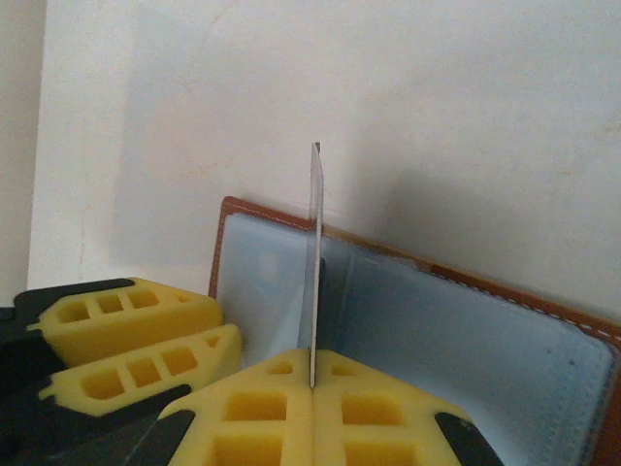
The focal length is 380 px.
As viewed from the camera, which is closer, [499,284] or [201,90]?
[499,284]

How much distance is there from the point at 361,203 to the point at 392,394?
70 mm

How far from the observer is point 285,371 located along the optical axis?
0.08 m

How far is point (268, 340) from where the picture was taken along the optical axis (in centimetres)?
14.8

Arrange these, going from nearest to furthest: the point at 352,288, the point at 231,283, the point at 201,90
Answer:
the point at 352,288, the point at 231,283, the point at 201,90

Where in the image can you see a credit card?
(315, 262)

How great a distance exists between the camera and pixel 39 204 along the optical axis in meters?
0.44

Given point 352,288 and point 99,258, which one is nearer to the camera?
point 352,288

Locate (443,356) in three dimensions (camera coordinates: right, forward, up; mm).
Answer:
(38, 106, -35)

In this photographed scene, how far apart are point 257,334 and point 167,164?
4.84 inches

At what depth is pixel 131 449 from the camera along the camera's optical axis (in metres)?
0.10

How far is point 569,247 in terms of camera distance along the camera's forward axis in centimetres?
8.7

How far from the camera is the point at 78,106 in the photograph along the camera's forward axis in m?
0.34

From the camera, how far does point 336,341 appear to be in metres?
0.13

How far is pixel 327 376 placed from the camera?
0.251 ft

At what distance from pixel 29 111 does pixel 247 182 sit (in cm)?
48.3

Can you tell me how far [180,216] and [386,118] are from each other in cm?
13.3

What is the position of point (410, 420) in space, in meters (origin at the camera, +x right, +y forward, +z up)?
(0.017, 0.062, -0.031)
